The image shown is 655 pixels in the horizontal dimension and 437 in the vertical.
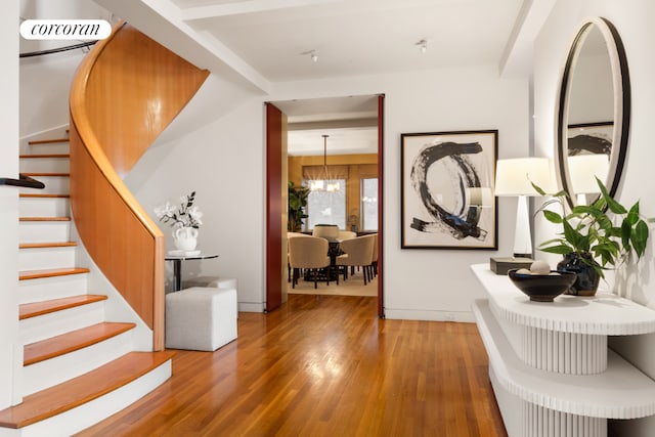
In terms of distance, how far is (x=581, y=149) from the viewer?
252 centimetres

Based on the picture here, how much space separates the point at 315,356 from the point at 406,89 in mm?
3190

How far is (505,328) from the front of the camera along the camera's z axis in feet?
8.04

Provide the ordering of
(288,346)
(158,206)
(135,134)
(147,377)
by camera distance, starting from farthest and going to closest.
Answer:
(158,206)
(135,134)
(288,346)
(147,377)

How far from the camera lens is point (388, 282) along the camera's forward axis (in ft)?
17.4

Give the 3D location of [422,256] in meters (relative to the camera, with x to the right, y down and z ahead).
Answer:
(1.08, 0.43, 5.23)

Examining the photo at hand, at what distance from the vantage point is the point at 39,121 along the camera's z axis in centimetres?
550

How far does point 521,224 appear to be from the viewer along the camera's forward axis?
3365mm

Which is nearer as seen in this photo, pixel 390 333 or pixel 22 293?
pixel 22 293

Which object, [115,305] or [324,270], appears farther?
[324,270]

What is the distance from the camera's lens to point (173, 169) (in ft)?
19.7

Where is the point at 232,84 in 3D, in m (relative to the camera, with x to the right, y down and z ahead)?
(-1.11, -1.57, 5.35)

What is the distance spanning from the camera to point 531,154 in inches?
207

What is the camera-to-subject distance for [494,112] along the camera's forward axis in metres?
5.04

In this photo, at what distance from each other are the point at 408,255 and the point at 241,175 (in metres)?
2.30

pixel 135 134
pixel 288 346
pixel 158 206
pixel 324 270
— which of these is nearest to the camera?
pixel 288 346

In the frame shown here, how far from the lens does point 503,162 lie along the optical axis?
3281 mm

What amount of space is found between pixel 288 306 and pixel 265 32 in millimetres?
3371

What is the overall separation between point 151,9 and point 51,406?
108 inches

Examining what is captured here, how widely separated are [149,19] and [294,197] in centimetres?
700

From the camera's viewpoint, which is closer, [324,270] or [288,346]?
[288,346]

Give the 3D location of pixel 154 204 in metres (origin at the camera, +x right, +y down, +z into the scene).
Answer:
(-2.30, -0.19, 6.06)

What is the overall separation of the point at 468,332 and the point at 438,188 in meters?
1.58
